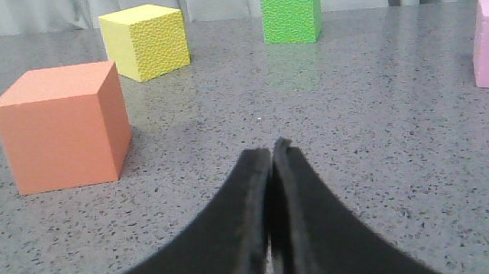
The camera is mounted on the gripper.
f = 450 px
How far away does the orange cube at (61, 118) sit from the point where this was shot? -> In camera coordinates, the orange cube at (61, 118) has a depth of 26.6 cm.
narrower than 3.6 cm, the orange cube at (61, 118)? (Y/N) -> N.
